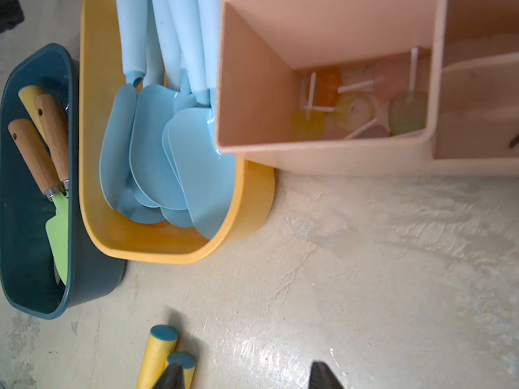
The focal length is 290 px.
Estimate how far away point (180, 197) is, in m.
0.23
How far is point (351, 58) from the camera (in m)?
0.17
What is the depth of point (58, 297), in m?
0.35
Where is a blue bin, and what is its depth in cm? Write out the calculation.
Position in the image: (34, 293)
Edges: (12, 72), (71, 305)
Apparent size = sqrt((71 - 12)^2 + (305 - 72)^2) = 240 px
Actual size: about 25.7 cm
Depth = focal length * actual size / apparent size = 290 * 25.7 / 240 = 31.1 cm
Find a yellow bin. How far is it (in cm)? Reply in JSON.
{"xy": [104, 219], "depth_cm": 24.6}
